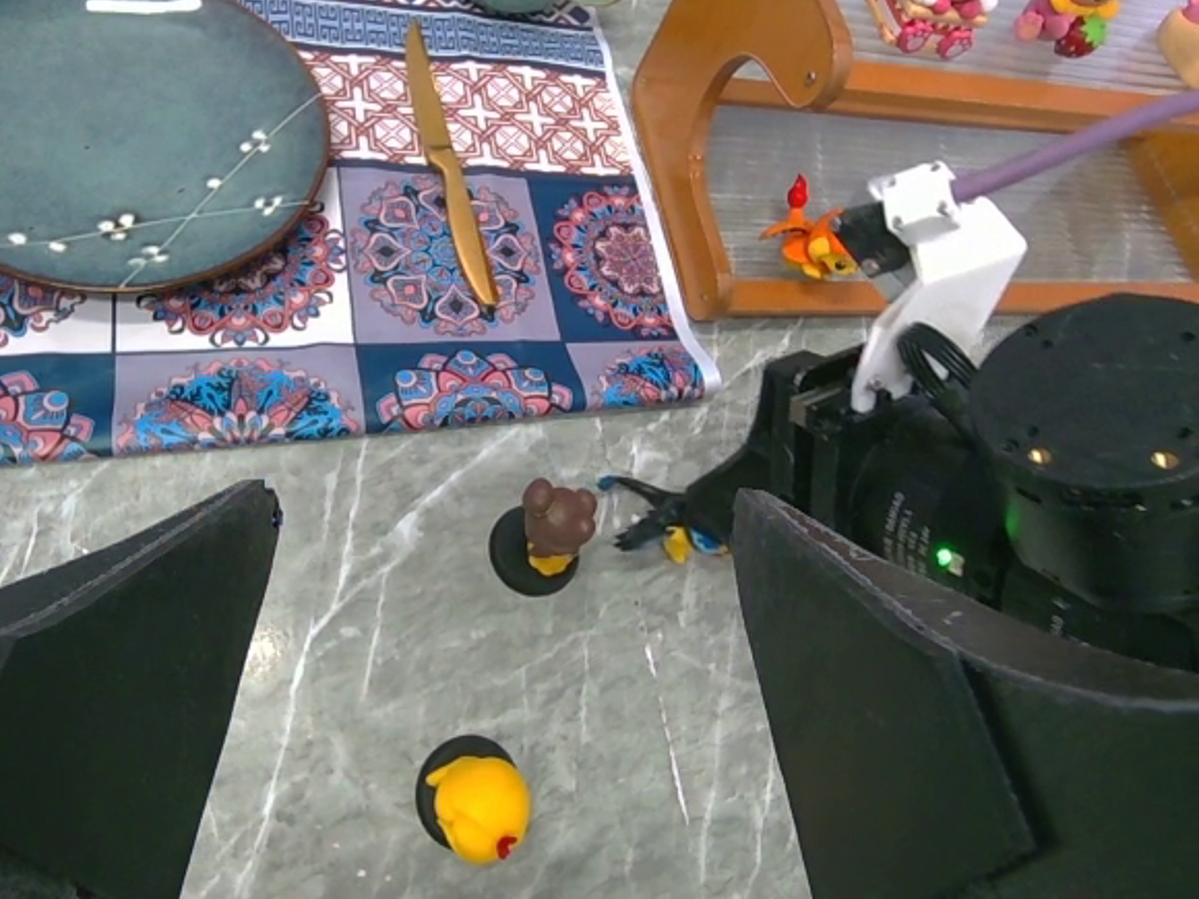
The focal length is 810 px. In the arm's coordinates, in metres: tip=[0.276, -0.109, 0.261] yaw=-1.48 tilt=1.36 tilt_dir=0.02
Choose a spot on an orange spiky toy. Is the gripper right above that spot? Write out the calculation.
Orange spiky toy: pixel (811, 249)
Where the gripper would land: (362, 685)
Gap right in the image: about 0.228 m
Gap up in the image: about 0.247 m
Image right, in the arm's axes = (cos(yaw), sin(yaw)) = (cos(-1.48), sin(-1.48)) = (0.091, -0.996)
Image up, in the arm's axes = (-sin(yaw), cos(yaw)) = (0.996, 0.091)
Move = gap right * image right + gap up * image up = 0.228 * (0.091, -0.996) + 0.247 * (0.996, 0.091) = (0.267, -0.205) m
Target = tip + move = (0.276, -0.109) + (0.267, -0.205) = (0.543, -0.314) m
Length of the move = sqrt(0.267^2 + (-0.205)^2) = 0.337 m
Lined up (within 0.02 m)? 0.337 >= 0.02, so no
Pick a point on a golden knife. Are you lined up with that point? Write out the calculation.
Golden knife: pixel (428, 114)
Where the gripper would land: (362, 685)
Gap right in the image: about 0.004 m
Gap up in the image: about 0.335 m
Image right, in the arm's axes = (cos(yaw), sin(yaw)) = (cos(-1.48), sin(-1.48)) = (0.091, -0.996)
Image up, in the arm's axes = (-sin(yaw), cos(yaw)) = (0.996, 0.091)
Move = gap right * image right + gap up * image up = 0.004 * (0.091, -0.996) + 0.335 * (0.996, 0.091) = (0.334, 0.027) m
Target = tip + move = (0.276, -0.109) + (0.334, 0.027) = (0.610, -0.082) m
Length of the move = sqrt(0.334^2 + 0.027^2) = 0.335 m
Lined up (within 0.02 m)? 0.335 >= 0.02, so no
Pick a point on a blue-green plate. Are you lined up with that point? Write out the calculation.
Blue-green plate: pixel (104, 129)
Where the gripper would land: (362, 685)
Gap right in the image: about -0.166 m
Gap up in the image: about 0.271 m
Image right, in the arm's axes = (cos(yaw), sin(yaw)) = (cos(-1.48), sin(-1.48)) = (0.091, -0.996)
Image up, in the arm's axes = (-sin(yaw), cos(yaw)) = (0.996, 0.091)
Move = gap right * image right + gap up * image up = -0.166 * (0.091, -0.996) + 0.271 * (0.996, 0.091) = (0.255, 0.190) m
Target = tip + move = (0.276, -0.109) + (0.255, 0.190) = (0.531, 0.081) m
Length of the move = sqrt(0.255^2 + 0.190^2) = 0.318 m
Lined up (within 0.02 m)? 0.318 >= 0.02, so no
